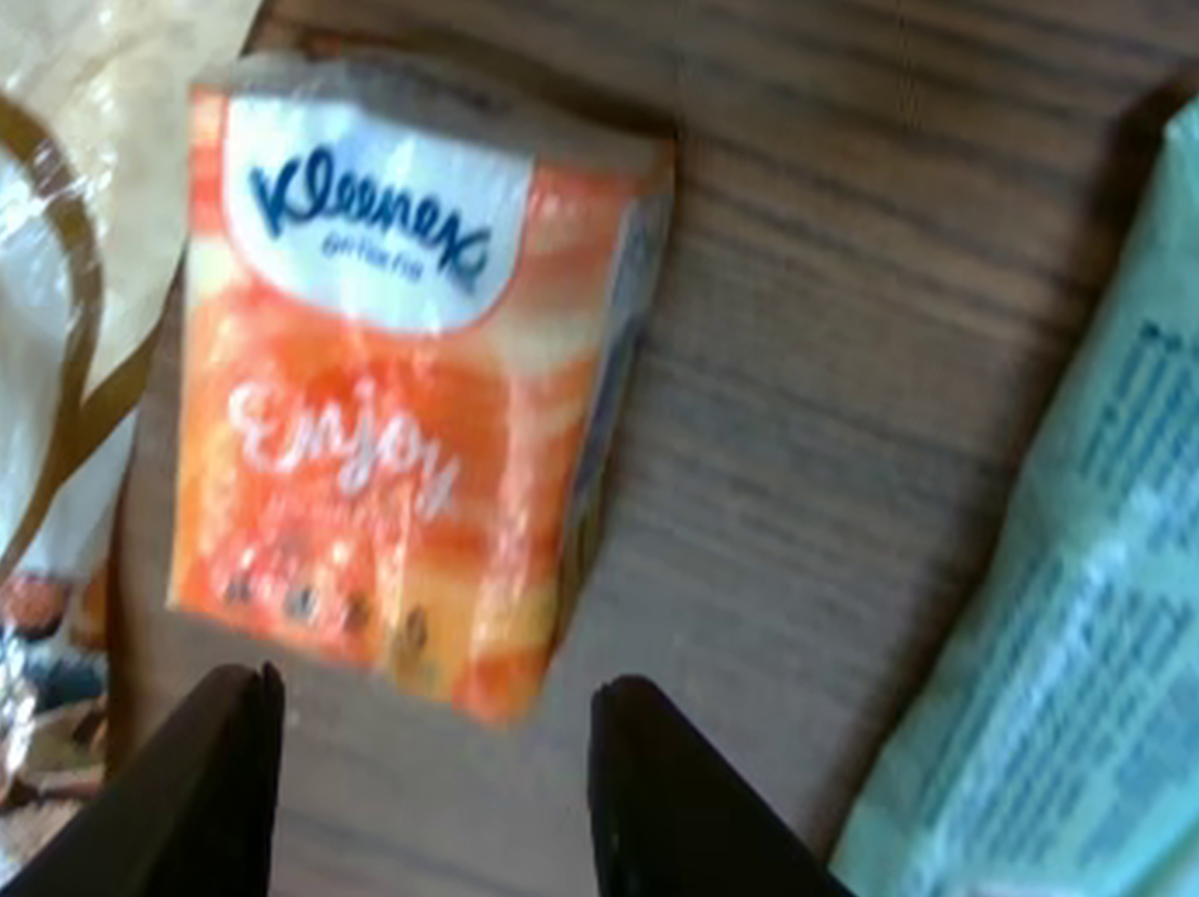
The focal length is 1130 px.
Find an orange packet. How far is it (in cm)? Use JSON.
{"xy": [425, 217], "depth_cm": 12.3}
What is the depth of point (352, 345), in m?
0.131
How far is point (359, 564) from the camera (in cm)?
14.1
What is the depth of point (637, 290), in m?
0.130
